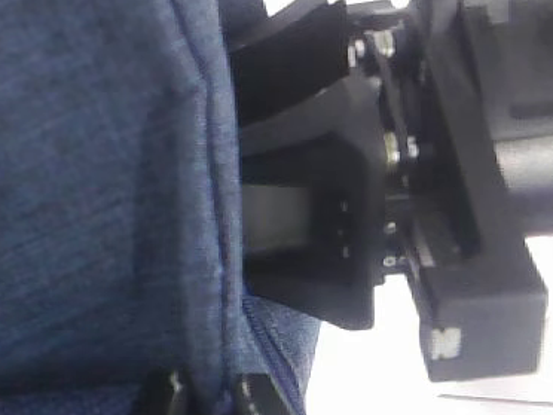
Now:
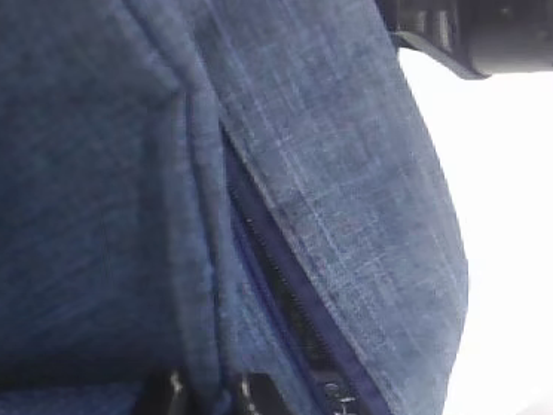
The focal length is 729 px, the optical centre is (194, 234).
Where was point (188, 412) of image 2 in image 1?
on the gripper
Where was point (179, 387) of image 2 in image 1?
on the gripper
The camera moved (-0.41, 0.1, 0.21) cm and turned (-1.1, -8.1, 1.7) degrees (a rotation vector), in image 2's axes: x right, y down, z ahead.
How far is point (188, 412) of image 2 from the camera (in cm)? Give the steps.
Match in image 1: it moves with the camera, so can't triangulate
Estimated depth: about 10.4 cm
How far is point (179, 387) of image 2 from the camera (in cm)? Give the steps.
Match in image 1: it moves with the camera, so can't triangulate
Estimated depth: about 10.7 cm
